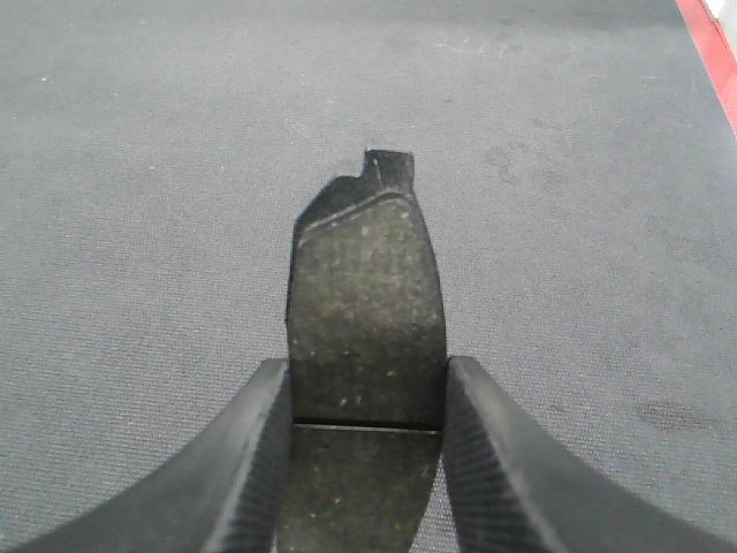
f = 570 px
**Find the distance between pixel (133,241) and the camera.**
roughly 40.2 centimetres

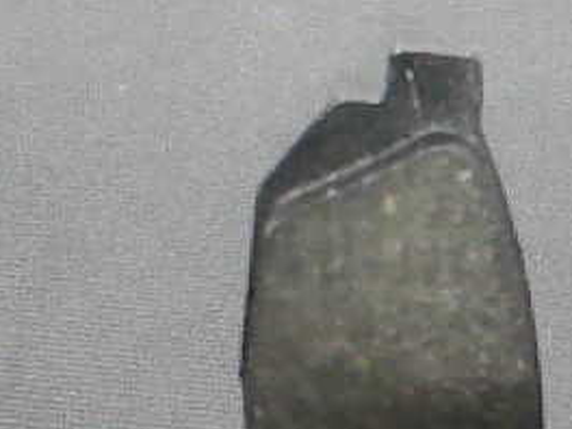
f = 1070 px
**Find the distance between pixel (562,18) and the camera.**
roughly 46.8 centimetres

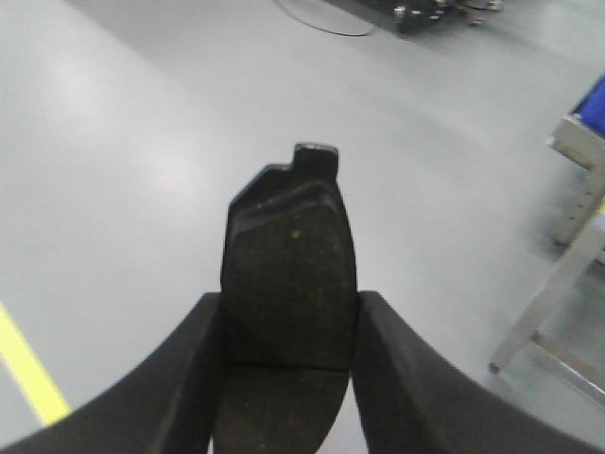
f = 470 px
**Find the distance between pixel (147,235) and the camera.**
roughly 135.3 centimetres

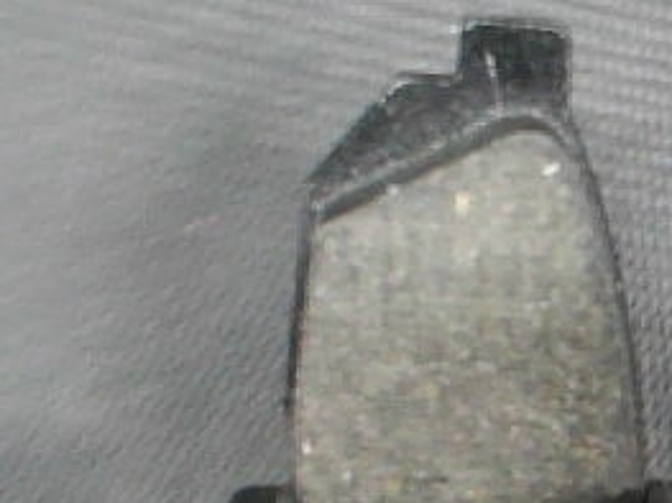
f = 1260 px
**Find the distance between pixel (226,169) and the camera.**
roughly 16.2 centimetres

